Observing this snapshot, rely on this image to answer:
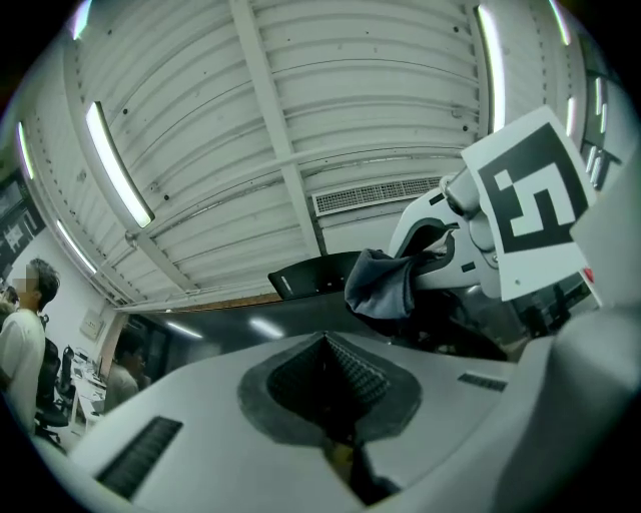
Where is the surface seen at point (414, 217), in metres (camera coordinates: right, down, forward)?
(0.101, -0.044, 0.142)

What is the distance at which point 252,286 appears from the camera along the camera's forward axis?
1622mm

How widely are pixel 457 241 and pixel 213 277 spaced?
7.611 ft

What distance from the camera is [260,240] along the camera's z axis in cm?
150.2

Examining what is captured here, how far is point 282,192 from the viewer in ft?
3.950

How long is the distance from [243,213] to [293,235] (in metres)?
0.526

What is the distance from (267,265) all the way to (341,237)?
0.974m

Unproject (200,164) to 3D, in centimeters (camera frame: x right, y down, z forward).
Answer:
(-97.0, -77.8, 93.1)

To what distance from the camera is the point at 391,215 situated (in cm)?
110.5

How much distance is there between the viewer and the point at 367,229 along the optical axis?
3.741 ft

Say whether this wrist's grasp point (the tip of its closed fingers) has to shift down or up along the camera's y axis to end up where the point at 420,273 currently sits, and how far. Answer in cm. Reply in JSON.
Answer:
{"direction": "up", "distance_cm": 4.0}

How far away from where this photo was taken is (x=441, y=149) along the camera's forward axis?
968 millimetres

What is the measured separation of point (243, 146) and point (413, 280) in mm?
1337

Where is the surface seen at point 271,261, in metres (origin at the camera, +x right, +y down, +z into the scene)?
(-0.537, 0.020, 1.680)

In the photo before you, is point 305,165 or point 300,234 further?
point 300,234

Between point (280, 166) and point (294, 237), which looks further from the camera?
point (294, 237)

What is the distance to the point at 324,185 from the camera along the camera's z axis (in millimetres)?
1204

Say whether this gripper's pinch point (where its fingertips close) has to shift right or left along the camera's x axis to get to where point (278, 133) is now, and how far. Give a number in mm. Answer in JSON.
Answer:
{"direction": "left", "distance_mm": 249}

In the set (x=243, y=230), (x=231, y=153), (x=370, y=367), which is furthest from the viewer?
(x=243, y=230)

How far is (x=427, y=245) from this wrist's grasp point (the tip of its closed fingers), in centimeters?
14.4

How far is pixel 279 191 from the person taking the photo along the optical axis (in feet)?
3.925

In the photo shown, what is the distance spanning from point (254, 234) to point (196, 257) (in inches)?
35.22

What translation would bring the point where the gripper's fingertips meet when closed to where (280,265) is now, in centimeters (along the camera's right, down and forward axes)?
(-45.2, 1.4, 162.0)

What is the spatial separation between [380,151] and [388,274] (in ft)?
4.294

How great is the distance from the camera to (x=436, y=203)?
11.7 centimetres

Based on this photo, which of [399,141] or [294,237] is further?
[294,237]

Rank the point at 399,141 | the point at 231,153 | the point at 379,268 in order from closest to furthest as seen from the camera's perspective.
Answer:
the point at 379,268
the point at 399,141
the point at 231,153
